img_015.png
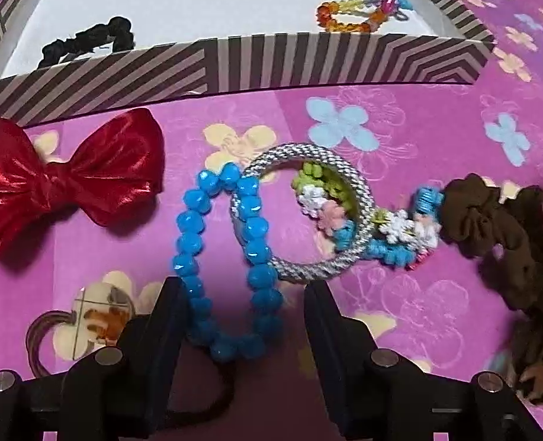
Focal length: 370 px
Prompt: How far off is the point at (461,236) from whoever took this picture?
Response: Around 14.2cm.

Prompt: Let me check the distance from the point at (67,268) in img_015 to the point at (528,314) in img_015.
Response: Around 20.7cm.

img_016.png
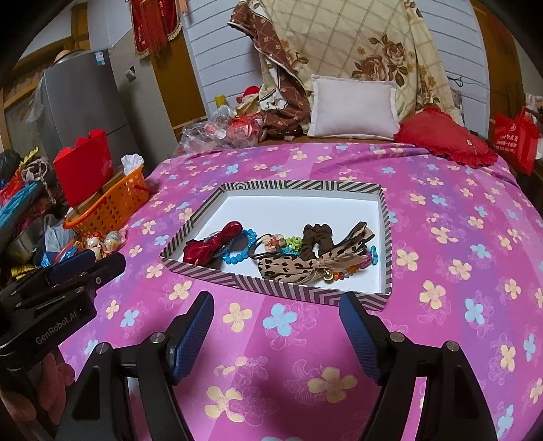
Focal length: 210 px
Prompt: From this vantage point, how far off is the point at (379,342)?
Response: Around 7.1cm.

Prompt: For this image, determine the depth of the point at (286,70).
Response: Around 69.2cm.

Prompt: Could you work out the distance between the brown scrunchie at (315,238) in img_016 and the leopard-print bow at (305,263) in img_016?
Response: Around 4.7cm.

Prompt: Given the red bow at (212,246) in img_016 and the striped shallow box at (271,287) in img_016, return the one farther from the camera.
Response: The red bow.

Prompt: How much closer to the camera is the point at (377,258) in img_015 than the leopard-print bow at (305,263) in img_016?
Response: 10.2cm.

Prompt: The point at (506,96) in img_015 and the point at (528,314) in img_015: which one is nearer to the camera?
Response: The point at (528,314) in img_015.

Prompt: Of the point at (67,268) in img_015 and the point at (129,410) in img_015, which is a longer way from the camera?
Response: The point at (67,268) in img_015.

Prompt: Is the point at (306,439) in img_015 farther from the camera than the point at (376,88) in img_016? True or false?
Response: False.

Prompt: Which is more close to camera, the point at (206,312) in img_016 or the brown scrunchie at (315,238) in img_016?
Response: The point at (206,312) in img_016.

